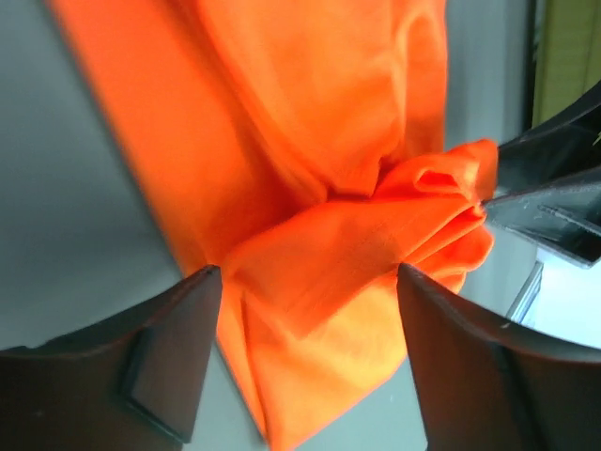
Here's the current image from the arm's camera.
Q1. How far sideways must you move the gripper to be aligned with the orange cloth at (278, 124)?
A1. left: 13 millimeters

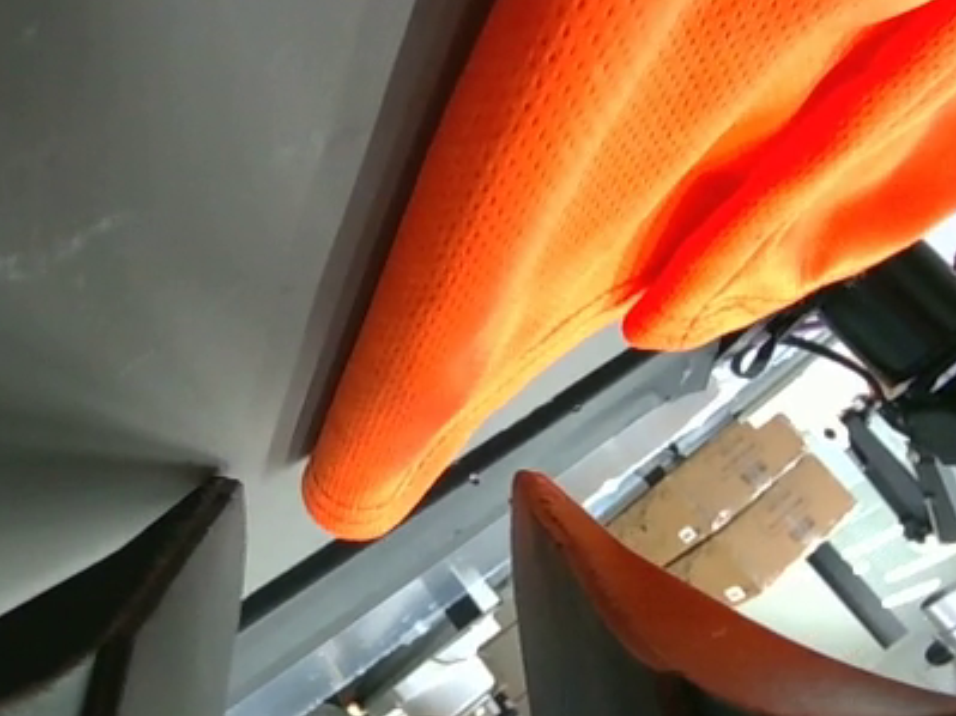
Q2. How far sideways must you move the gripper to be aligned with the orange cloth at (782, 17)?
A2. right: 45 millimeters

